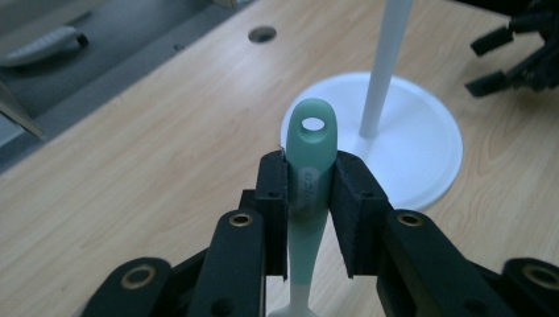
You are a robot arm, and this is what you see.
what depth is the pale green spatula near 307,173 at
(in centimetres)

9.6 centimetres.

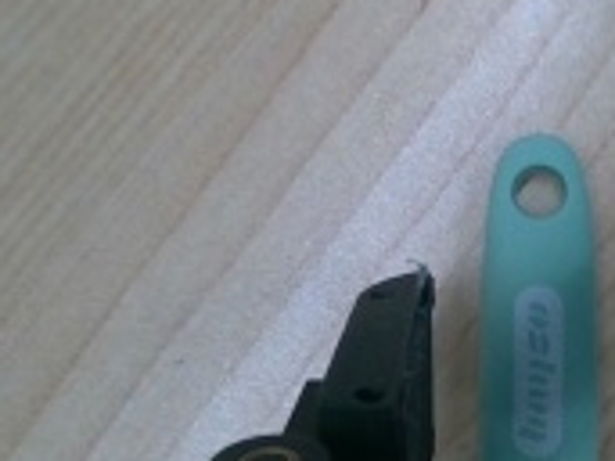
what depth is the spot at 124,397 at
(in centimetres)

13.3 centimetres.

